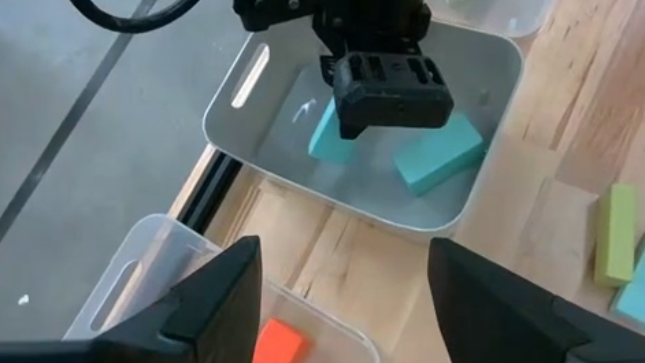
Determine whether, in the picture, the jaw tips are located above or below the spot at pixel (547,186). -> The jaw tips appear below the spot at pixel (547,186) in the picture.
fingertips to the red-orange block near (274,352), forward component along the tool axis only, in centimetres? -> Close to 14.7 centimetres.
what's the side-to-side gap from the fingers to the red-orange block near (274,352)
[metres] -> For the red-orange block near (274,352): 0.039 metres left.
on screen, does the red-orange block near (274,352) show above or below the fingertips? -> The red-orange block near (274,352) appears below the fingertips in the picture.
